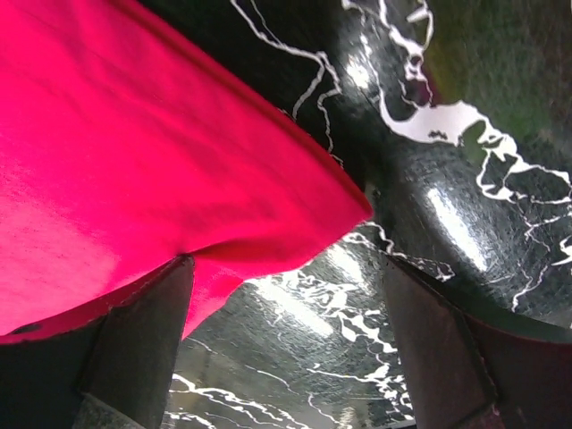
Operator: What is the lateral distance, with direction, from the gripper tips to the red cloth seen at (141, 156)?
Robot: 4.9 cm to the left
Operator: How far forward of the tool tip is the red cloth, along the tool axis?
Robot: 1.3 cm
